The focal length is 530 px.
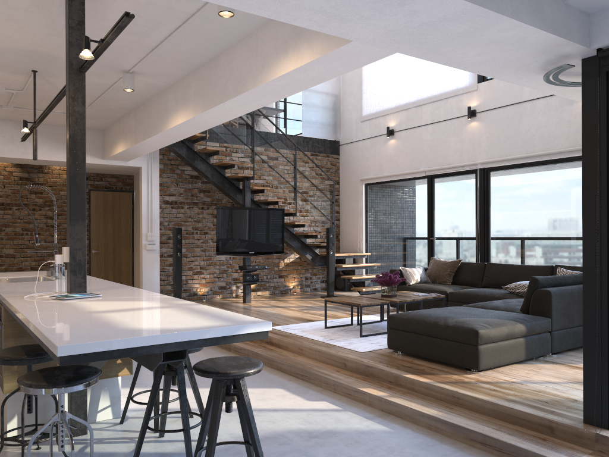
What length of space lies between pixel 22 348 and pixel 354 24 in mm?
2494

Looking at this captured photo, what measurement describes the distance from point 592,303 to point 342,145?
25.8 ft

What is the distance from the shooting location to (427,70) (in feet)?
28.2

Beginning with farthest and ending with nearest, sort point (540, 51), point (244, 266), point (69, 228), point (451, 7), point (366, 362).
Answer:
1. point (244, 266)
2. point (366, 362)
3. point (69, 228)
4. point (540, 51)
5. point (451, 7)

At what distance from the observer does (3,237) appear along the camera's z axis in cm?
870

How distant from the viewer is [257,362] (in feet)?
8.70

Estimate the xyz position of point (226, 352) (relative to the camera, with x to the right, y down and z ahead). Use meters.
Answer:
(-0.85, 1.26, 5.74)

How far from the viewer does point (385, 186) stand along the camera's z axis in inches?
375

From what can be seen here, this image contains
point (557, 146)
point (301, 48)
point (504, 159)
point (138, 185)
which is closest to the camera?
point (301, 48)

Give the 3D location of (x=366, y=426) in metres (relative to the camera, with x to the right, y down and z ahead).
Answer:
(0.41, 1.26, 3.49)

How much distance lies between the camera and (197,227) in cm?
877

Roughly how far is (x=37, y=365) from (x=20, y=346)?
42 centimetres

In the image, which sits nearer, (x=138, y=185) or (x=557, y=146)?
(x=557, y=146)

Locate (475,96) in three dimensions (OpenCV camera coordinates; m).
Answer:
(2.54, -2.09, 7.83)

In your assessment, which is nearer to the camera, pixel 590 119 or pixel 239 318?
pixel 239 318

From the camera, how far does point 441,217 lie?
27.8 feet

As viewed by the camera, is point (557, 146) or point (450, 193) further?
point (450, 193)

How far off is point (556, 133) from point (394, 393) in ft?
15.2

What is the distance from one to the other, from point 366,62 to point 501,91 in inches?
184

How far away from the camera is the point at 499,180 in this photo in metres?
7.60

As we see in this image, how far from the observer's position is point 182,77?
209 inches

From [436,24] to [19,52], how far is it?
12.4 feet

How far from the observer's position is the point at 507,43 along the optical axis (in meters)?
2.72
